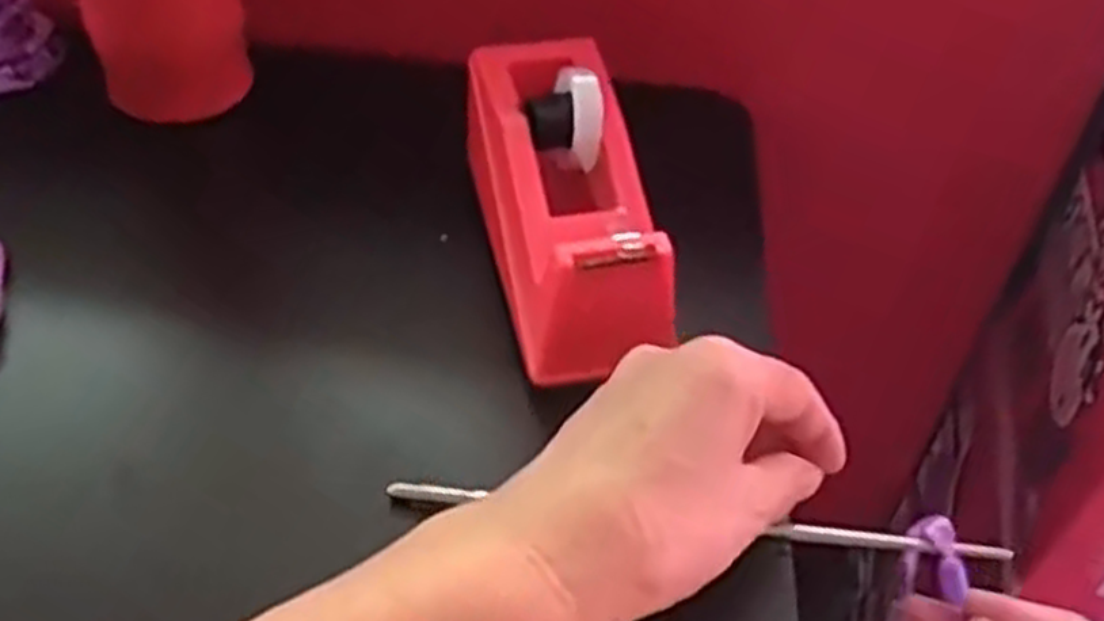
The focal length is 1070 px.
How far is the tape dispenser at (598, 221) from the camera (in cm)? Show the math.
Opposite edges: (512, 44), (607, 376)
Real size ≈ 14.4 cm
Apparent size = √((607 − 512)² + (376 − 44)²) = 345 px
Depth = focal length × real size / apparent size = 1070 × 14.4 / 345 = 44.7 cm
